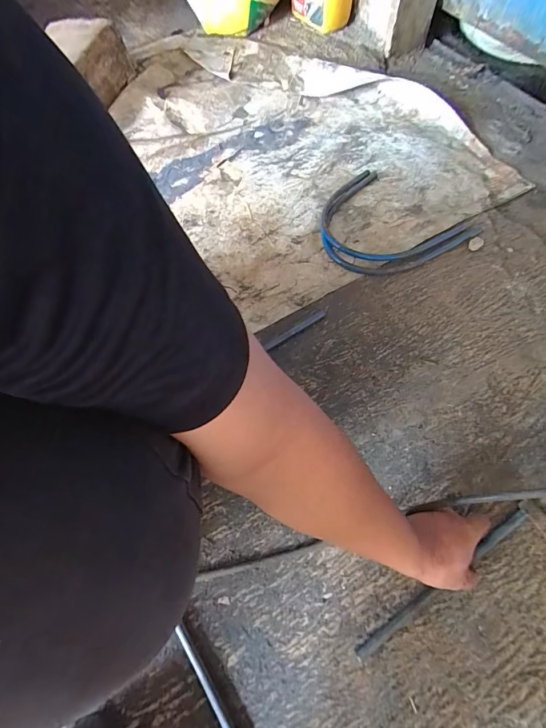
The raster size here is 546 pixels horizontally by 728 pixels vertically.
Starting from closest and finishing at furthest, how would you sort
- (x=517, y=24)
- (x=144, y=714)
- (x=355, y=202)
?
(x=144, y=714) → (x=355, y=202) → (x=517, y=24)

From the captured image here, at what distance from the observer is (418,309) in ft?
2.06

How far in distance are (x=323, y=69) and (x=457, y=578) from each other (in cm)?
104.0

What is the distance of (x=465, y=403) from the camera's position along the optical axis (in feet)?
1.81

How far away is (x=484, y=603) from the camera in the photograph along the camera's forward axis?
438mm

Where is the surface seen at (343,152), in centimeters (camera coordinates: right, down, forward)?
(15.1, -45.2, 80.1)

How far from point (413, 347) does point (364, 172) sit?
1.327 ft

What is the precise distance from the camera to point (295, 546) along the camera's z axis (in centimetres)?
48.0

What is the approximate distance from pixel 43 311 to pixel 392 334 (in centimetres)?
56.3

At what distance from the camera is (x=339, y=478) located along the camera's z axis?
27.2 cm

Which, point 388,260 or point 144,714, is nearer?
point 144,714

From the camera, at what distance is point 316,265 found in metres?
0.68

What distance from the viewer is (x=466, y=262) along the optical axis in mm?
659

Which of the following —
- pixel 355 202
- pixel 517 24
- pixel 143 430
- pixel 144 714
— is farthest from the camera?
pixel 517 24

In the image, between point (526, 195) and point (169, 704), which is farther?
point (526, 195)

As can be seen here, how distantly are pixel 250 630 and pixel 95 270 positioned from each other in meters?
0.47

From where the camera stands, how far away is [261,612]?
1.475ft

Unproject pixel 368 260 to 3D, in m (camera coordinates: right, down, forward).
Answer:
(0.168, -0.183, 0.661)

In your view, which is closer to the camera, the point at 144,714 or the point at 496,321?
the point at 144,714

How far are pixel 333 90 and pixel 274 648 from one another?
3.557 ft

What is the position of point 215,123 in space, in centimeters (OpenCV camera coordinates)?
(-13.2, -54.8, 85.3)

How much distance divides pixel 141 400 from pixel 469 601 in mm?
480

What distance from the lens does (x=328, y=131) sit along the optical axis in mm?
836
